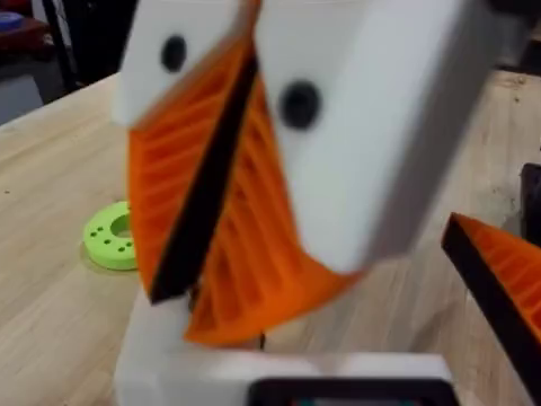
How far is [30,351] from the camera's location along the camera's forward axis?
315 millimetres

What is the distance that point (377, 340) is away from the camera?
33.8 centimetres

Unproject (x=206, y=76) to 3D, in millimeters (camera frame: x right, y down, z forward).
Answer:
(-20, -40, 129)

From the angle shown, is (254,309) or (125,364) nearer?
(125,364)

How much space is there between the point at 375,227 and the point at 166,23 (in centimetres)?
9.2

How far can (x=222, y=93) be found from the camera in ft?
0.424

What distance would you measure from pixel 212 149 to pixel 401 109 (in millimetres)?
63

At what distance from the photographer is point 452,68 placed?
9.2 cm

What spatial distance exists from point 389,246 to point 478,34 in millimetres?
52

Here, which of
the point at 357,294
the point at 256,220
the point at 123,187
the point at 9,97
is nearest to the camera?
the point at 256,220

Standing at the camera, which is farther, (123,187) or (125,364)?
(123,187)

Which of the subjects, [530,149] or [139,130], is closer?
[139,130]

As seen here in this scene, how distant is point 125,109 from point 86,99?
0.616m

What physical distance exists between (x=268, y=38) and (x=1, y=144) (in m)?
0.587

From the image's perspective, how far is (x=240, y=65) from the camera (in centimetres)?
12.2

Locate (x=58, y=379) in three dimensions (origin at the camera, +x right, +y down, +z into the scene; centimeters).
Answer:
(-15.8, 13.1, 29.9)

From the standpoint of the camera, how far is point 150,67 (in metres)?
0.137

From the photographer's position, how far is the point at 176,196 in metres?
0.144

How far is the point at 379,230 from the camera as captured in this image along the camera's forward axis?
0.100 meters

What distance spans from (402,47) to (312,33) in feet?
0.077

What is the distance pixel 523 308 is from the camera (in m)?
0.124

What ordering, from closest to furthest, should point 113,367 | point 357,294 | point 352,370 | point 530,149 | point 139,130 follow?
point 352,370, point 139,130, point 113,367, point 357,294, point 530,149

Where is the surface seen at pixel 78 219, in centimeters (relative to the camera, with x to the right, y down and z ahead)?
(-21.0, 1.8, 44.2)
